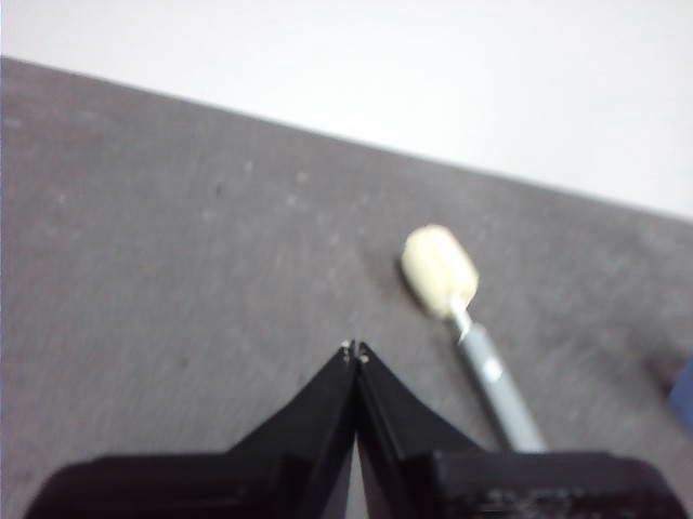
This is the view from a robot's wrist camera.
Q: How much farther forward along the approach axis is the handle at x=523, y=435 than the fingertips?
A: 13.9cm
Q: For alignment with the handle, how should the TCP move across and up or down in its own frame?
A: right by 10.7cm and down by 14.2cm
